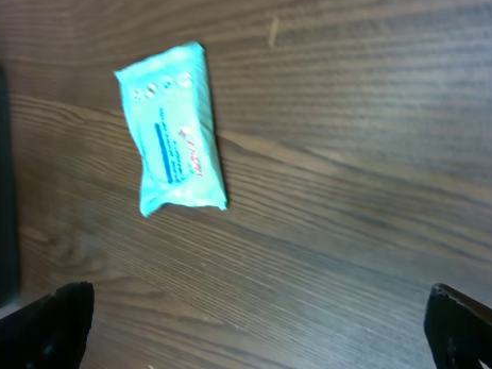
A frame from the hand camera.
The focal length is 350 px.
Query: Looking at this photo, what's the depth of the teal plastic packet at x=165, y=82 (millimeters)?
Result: Close to 275 millimeters.
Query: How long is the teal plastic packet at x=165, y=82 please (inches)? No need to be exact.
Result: Probably 5 inches.
